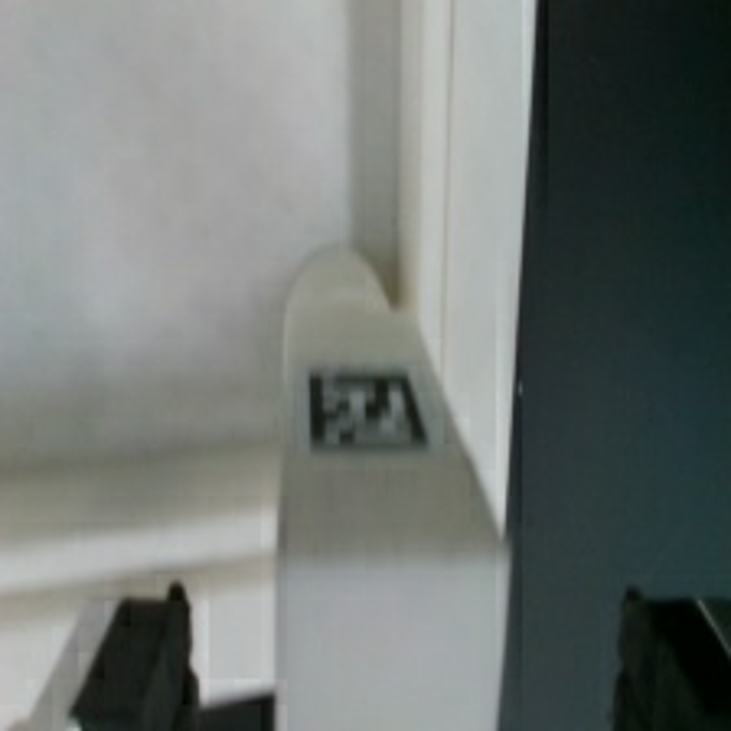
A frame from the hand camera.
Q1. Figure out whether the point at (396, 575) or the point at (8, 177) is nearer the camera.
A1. The point at (396, 575) is in front.

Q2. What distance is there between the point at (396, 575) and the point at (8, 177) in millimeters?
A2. I get 126 millimeters.

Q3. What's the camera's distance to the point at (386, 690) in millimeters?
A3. I'd say 72 millimeters.

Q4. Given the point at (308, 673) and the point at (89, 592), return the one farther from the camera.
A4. It would be the point at (89, 592).

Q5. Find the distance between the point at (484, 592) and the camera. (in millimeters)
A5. The point at (484, 592) sits about 72 millimeters away.

